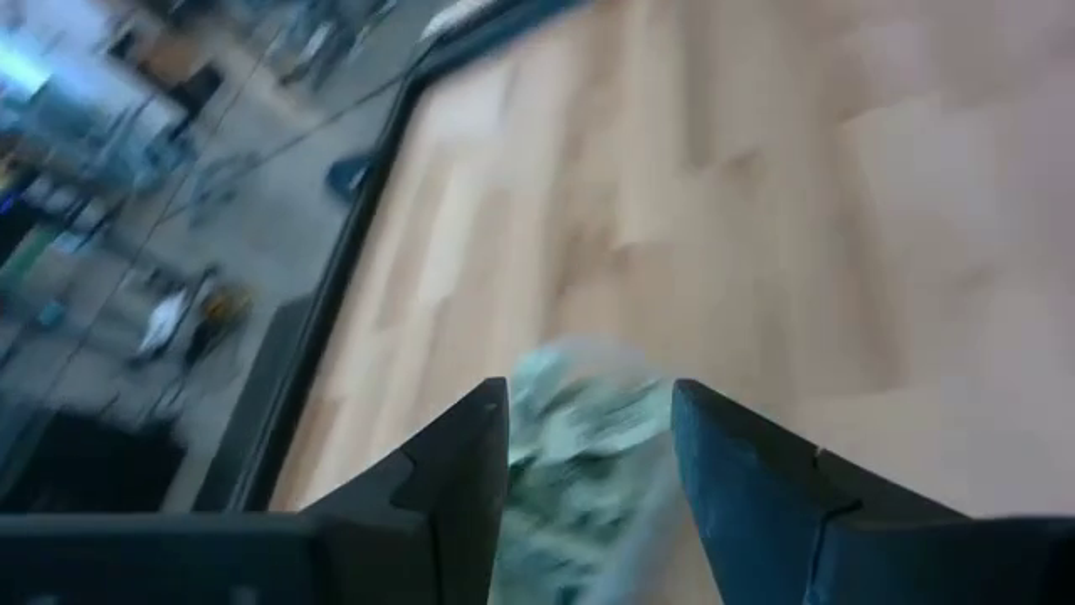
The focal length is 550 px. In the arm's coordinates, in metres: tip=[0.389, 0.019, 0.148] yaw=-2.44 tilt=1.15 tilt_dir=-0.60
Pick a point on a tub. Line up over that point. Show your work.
Tub: at (580, 429)
Where the gripper would land: (768, 578)
Error right in the picture ≈ -0.047 m
Error up in the picture ≈ 0.049 m
Picture right, in the arm's axes = (cos(yaw), sin(yaw)) = (cos(-2.44), sin(-2.44)) = (-0.764, -0.645)
Picture up, in the arm's axes = (-sin(yaw), cos(yaw)) = (0.645, -0.764)
Move = error right × picture right + error up × picture up = -0.047 × (-0.764, -0.645) + 0.049 × (0.645, -0.764) = (0.068, -0.007) m
Target = tip + move = (0.389, 0.019) + (0.068, -0.007) = (0.457, 0.012) m
Distance to move = √(0.068² + (-0.007)²) = 0.068 m
Lined up before the move (within 0.02 m)? 0.068 ≥ 0.02, so no
